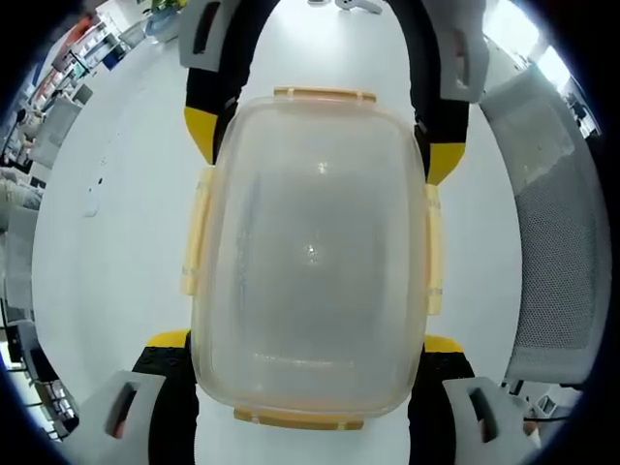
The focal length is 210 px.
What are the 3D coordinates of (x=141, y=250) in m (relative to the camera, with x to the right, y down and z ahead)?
(-0.168, 0.010, 0.159)

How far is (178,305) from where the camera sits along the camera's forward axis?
149mm

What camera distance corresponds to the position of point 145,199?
0.555 feet

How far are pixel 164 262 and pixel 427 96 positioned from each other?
0.723 ft

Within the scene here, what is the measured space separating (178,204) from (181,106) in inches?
6.15

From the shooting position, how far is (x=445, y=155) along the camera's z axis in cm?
7.4

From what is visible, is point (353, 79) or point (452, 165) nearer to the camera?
point (452, 165)

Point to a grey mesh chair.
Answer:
(562,262)

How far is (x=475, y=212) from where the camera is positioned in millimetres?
158

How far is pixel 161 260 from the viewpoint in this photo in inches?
6.17

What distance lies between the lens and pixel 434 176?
87 millimetres

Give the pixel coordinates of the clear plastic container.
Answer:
(310, 252)

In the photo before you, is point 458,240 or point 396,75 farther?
point 396,75

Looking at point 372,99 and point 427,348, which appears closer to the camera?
point 427,348

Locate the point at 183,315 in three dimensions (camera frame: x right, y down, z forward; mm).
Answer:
(-108, 66, 148)

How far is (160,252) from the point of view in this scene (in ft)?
0.518

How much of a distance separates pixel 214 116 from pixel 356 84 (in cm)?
19.8

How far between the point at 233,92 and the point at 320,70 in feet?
0.648

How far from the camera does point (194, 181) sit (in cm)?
16.9

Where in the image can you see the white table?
(117, 223)
